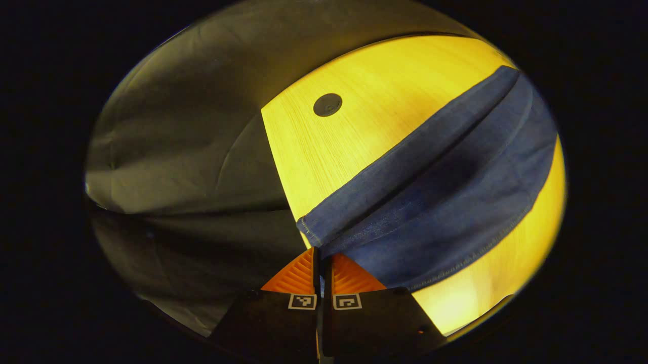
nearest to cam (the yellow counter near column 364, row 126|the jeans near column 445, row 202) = the jeans
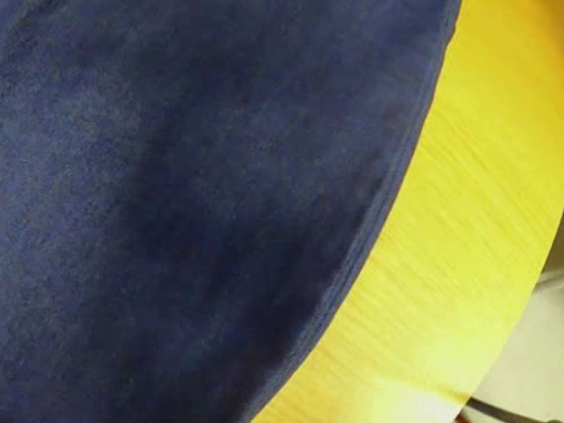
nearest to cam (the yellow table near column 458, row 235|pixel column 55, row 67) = pixel column 55, row 67
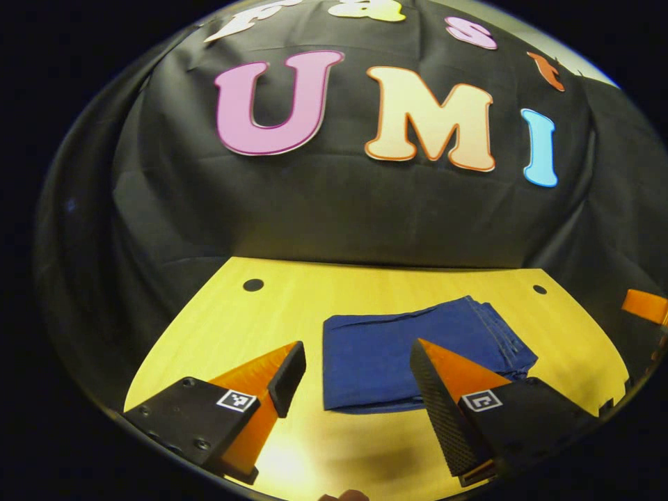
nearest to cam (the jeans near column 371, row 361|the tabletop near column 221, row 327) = the jeans
